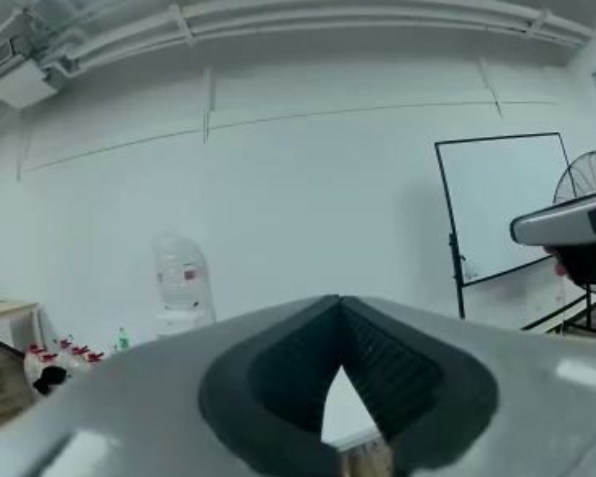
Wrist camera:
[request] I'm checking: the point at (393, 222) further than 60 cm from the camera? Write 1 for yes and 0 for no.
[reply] 1
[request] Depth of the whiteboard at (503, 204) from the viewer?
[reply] 116 cm.
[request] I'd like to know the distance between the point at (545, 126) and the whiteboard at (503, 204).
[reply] 122 cm.
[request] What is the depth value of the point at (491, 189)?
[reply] 117 cm.
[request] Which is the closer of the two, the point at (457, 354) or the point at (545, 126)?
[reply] The point at (457, 354).
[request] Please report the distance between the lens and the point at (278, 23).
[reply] 124 cm.
